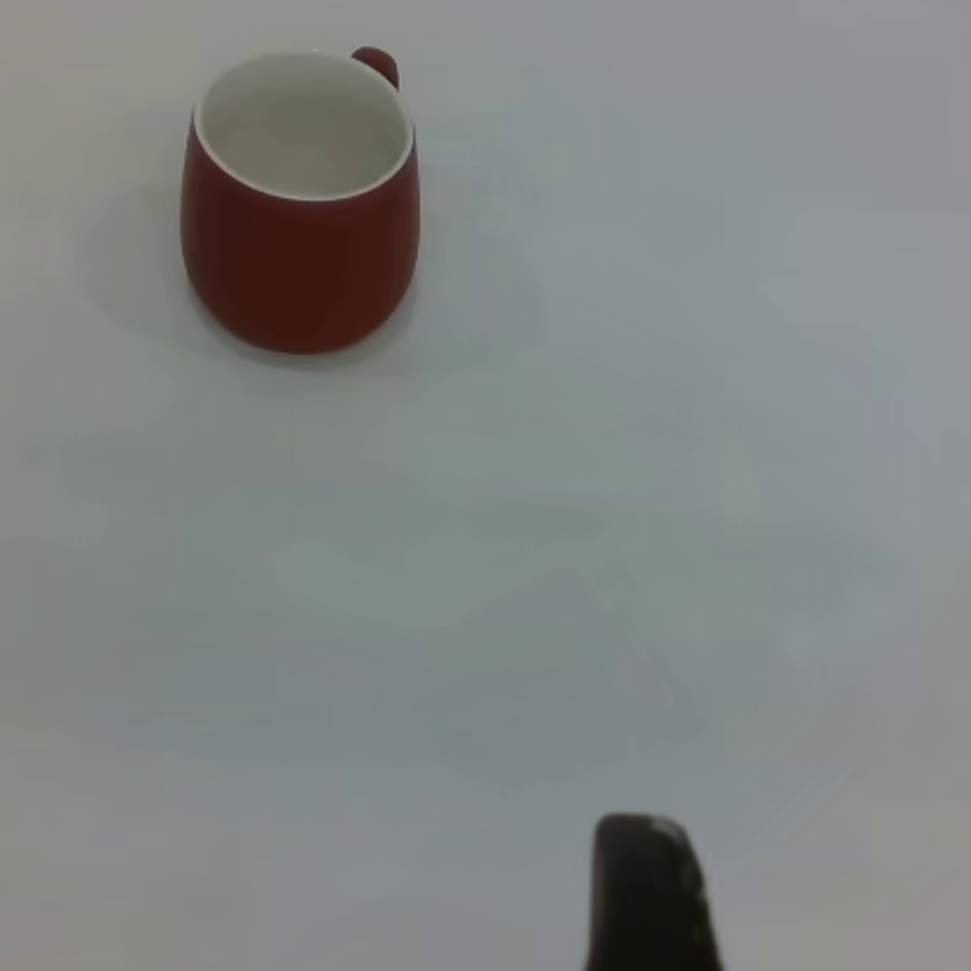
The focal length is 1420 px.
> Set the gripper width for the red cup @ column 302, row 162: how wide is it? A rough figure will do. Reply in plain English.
The red cup @ column 302, row 162 has a width of 8 cm.
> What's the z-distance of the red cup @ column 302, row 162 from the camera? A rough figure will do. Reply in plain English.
Seen from the camera, the red cup @ column 302, row 162 lies at a depth of 53 cm.
